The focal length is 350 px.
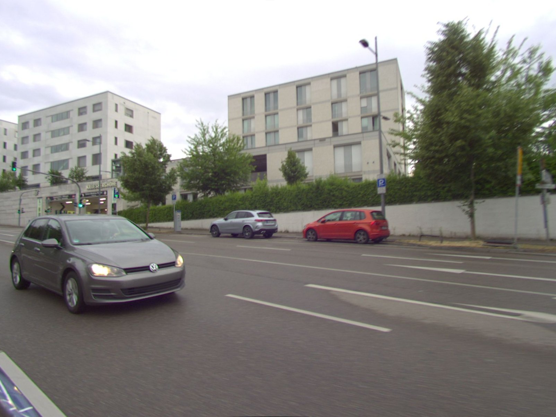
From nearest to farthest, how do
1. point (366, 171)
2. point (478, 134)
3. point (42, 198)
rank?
point (478, 134) → point (366, 171) → point (42, 198)

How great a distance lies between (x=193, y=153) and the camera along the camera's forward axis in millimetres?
33437

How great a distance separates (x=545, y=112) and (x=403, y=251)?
7238mm

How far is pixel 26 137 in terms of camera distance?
68.2 metres

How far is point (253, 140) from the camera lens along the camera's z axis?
69.0m

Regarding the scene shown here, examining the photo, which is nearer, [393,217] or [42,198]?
[393,217]

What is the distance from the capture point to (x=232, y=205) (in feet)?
100

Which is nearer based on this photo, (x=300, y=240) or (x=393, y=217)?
(x=300, y=240)

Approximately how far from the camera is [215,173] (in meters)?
34.8

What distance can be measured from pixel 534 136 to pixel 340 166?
2327 centimetres

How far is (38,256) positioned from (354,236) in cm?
1233

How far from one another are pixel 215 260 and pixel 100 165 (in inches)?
2218

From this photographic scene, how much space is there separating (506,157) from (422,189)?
6.79 metres

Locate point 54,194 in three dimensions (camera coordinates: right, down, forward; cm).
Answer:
(-3637, -214, 5583)

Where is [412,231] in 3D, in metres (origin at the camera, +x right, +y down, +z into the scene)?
(7.90, 1.31, 20.53)

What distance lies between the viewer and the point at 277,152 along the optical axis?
39.6 metres

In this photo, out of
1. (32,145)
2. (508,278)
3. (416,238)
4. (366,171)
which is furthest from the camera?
(32,145)

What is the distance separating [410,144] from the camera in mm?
23434

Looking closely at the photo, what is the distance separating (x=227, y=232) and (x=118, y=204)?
115ft

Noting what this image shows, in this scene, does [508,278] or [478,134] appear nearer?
[508,278]

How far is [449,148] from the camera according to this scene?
1359 centimetres

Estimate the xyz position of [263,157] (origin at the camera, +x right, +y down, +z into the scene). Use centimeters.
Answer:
(-175, -588, 4155)

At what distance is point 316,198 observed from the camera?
81.5 feet
